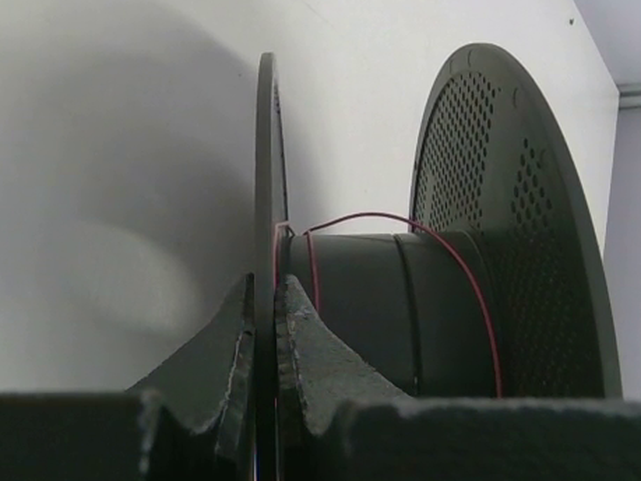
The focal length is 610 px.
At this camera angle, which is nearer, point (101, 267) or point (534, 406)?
point (534, 406)

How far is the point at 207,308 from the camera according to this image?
0.265 meters

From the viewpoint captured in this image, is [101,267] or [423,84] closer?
[101,267]

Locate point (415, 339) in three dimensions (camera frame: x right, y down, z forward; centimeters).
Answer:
(2.6, 2.7, 17.3)

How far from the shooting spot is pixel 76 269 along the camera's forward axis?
0.215 m

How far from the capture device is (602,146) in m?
0.769

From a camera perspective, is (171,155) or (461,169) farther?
(171,155)

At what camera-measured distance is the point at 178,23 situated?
9.66 inches

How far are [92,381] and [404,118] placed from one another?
10.01 inches

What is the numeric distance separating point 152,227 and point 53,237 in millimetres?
43

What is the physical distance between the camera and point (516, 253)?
154 millimetres

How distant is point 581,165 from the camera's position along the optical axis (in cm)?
70.0

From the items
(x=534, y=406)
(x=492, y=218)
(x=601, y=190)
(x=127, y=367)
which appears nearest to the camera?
(x=534, y=406)

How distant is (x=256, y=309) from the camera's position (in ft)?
0.378

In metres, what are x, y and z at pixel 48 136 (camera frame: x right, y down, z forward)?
(-0.095, -0.036, 0.204)

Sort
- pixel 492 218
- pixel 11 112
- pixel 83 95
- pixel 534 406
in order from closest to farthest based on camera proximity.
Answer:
1. pixel 534 406
2. pixel 492 218
3. pixel 11 112
4. pixel 83 95

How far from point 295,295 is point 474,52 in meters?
0.105

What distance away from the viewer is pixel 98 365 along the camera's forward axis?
8.82 inches

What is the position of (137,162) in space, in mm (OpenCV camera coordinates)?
(-72, -30, 233)

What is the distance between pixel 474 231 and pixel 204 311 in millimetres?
129

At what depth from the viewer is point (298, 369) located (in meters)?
0.087

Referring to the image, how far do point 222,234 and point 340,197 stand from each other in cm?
9.0

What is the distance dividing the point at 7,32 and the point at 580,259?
0.183 meters
